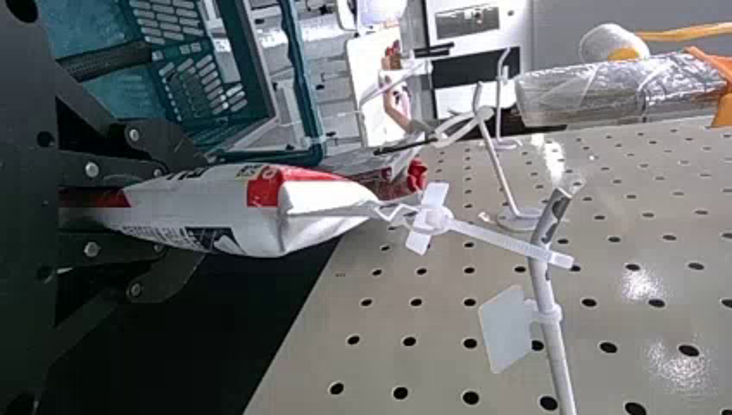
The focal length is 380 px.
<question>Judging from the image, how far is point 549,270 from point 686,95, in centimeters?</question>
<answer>11.3</answer>
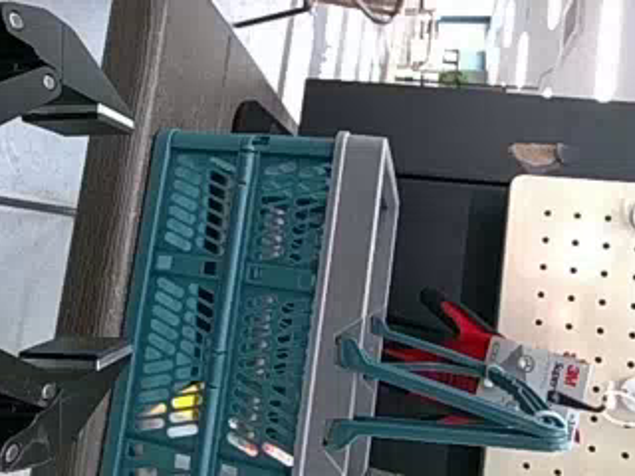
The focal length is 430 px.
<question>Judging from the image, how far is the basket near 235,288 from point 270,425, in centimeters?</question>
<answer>8.6</answer>
